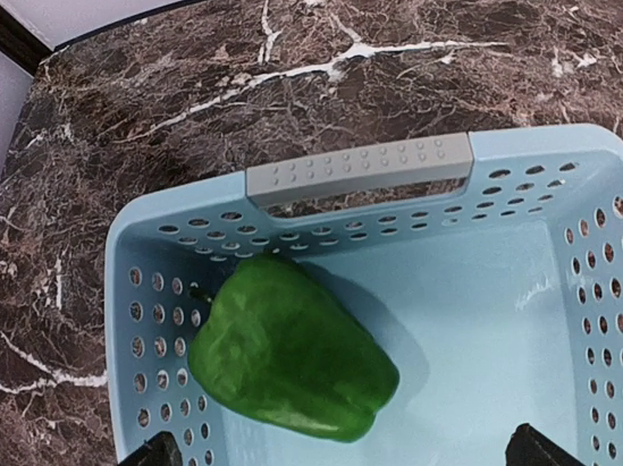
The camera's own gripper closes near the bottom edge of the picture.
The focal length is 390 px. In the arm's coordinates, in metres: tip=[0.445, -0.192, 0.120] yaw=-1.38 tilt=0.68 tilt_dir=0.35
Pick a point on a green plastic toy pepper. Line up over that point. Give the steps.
Green plastic toy pepper: at (289, 362)
Going straight down, the gripper lands at: (362, 418)
Gap right in the picture ≈ -0.026 m
Gap up in the picture ≈ 0.024 m
Picture right, in the arm's axes = (cos(yaw), sin(yaw)) = (cos(-1.38), sin(-1.38)) = (0.190, -0.982)
Picture up, in the arm's axes = (-sin(yaw), cos(yaw)) = (0.982, 0.190)
Move = gap right × picture right + gap up × picture up = -0.026 × (0.190, -0.982) + 0.024 × (0.982, 0.190) = (0.019, 0.030) m
New position = tip + move = (0.445, -0.192) + (0.019, 0.030) = (0.464, -0.162) m
Distance to move = √(0.019² + 0.030²) = 0.036 m
Lined up before moving (within 0.02 m)? 0.036 ≥ 0.02, so no
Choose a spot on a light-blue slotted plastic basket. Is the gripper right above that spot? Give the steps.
Light-blue slotted plastic basket: at (619, 316)
Going straight down, the gripper lands at: (362, 418)
Gap right in the picture ≈ 0.109 m
Gap up in the picture ≈ 0.034 m
Picture right, in the arm's axes = (cos(yaw), sin(yaw)) = (cos(-1.38), sin(-1.38)) = (0.190, -0.982)
Picture up, in the arm's axes = (-sin(yaw), cos(yaw)) = (0.982, 0.190)
Move = gap right × picture right + gap up × picture up = 0.109 × (0.190, -0.982) + 0.034 × (0.982, 0.190) = (0.054, -0.101) m
New position = tip + move = (0.445, -0.192) + (0.054, -0.101) = (0.499, -0.293) m
Distance to move = √(0.054² + (-0.101)²) = 0.115 m
Lined up (within 0.02 m)? 0.115 ≥ 0.02, so no
